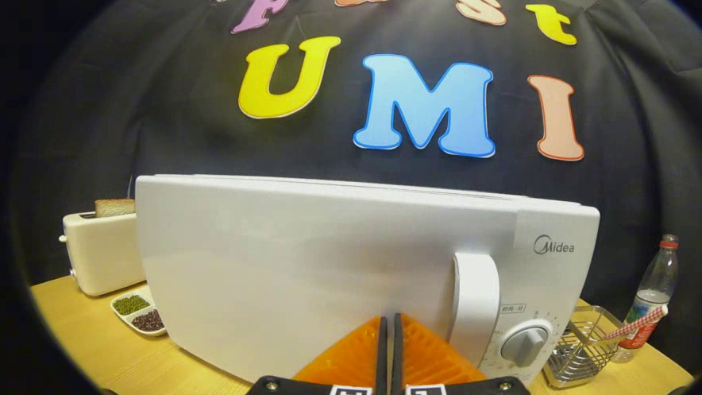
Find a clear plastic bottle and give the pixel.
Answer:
[653,291]

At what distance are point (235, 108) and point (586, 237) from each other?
843mm

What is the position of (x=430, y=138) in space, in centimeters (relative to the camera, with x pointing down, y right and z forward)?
(-16.5, 18.5, 59.3)

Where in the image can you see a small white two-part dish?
[138, 311]

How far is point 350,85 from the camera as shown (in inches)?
25.08

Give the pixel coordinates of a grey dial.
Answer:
(524, 343)

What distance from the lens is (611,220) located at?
1.471 ft

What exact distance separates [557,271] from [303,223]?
15.9 cm

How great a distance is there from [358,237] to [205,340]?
0.651 feet

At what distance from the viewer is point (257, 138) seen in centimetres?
68.1

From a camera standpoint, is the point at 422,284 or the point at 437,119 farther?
the point at 437,119

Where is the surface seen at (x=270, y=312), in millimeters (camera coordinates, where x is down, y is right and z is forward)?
(88, -58, 156)

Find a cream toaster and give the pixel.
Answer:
[101, 251]

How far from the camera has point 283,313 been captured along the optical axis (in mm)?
154

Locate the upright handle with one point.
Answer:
[475,307]

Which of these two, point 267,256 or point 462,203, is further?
point 267,256

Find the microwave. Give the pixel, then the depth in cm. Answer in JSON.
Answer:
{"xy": [325, 267], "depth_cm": 14.5}

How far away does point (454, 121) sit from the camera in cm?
57.9

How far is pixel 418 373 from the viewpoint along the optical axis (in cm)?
7.7

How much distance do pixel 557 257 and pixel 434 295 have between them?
81 mm

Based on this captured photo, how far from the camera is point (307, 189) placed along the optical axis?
0.145 meters

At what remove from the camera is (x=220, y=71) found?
2.357 feet

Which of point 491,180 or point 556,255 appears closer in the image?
point 556,255
